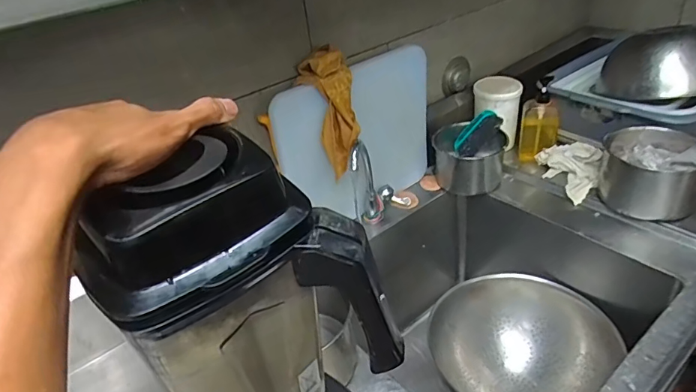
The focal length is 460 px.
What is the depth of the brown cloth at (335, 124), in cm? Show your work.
Edge pixels: (302, 61), (347, 170)
True span ≈ 23.1 cm
Apparent span = sqrt((347 - 302)^2 + (170 - 61)^2) = 118 px
Distance from the camera = focal length * true span / apparent span = 460 * 23.1 / 118 = 90.1 cm
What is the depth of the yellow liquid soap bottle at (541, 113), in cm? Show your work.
Edge pixels: (541, 78), (534, 161)
True span ≈ 20.9 cm
Apparent span = sqrt((541 - 534)^2 + (161 - 78)^2) = 83 px
Distance from the camera = focal length * true span / apparent span = 460 * 20.9 / 83 = 115.8 cm
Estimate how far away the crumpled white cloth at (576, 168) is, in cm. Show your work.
Edge pixels: (534, 158), (603, 158)
True span ≈ 16.0 cm
Apparent span = 603 - 534 = 69 px
Distance from the camera = focal length * true span / apparent span = 460 * 16.0 / 69 = 106.7 cm
